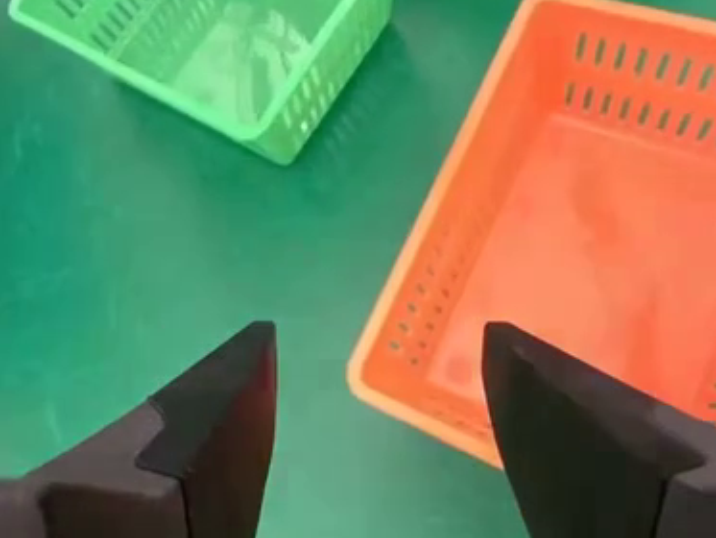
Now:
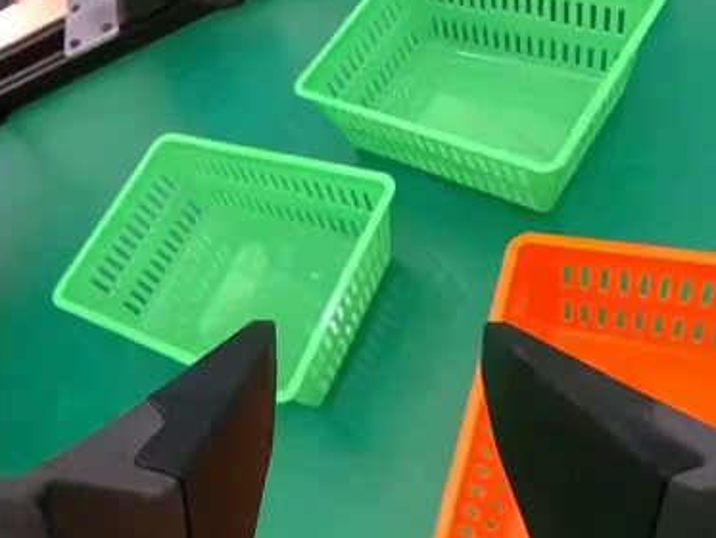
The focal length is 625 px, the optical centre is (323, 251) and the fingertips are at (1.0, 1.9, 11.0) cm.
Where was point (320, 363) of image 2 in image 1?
[295, 112]
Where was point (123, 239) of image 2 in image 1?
out of view
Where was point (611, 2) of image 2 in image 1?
out of view
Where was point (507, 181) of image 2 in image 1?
out of view
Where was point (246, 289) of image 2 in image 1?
[229, 38]
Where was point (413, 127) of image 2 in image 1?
out of view
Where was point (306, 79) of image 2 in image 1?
out of view
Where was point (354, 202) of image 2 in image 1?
out of view
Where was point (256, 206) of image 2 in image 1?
out of view
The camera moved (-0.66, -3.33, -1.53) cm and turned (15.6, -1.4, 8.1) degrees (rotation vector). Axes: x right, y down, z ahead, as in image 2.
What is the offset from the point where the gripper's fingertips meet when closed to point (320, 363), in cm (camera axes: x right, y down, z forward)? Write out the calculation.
Same point in image 1: (295, 112)
Lens distortion: small
Corrected for the turn = (295, 112) rotated by (-15.6, 1.4, -8.1) degrees = (304, 288)
Disparity in y = 288 - 363 = -75 px
Pixels from centre = 288 - 251 = 37 px
Depth = (focal length * move down - pixels from centre * move ahead) / disparity = (625 * (-3.33) - 37 * (-1.53)) / (-75) = (-2081.25 - (-56.61)) / (-75) = -2024.64 / (-75) = 27.0 cm
Right of the camera = (x - centre x) * depth / focal length = (320 - 323) * 27.0 / 625 = -0.1 cm
Down from the camera = (y - centre y) * depth / focal length = (363 - 251) * 27.0 / 625 = 4.8 cm
Offset = (right, down, depth) - fingertips = (-0.1, 4.8, 27.0) - (1.0, 1.9, 11.0) = (-1.1, 2.9, 16.0) cm
Is that point where the fingertips would close? no
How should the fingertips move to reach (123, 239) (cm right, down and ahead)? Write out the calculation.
Same point in image 1: out of view, so can't triangulate
Depth: about 34.5 cm
Right of the camera = (x - centre x) * depth / focal length = (123 - 323) * 34.5 / 625 = -11.0 cm
Down from the camera = (y - centre y) * depth / focal length = (239 - 251) * 34.5 / 625 = -0.7 cm
Offset = (right, down, depth) - fingertips = (-11.0, -0.7, 34.5) - (1.0, 1.9, 11.0) = (-12.0, -2.6, 23.5) cm
Is that point where the fingertips would close? no
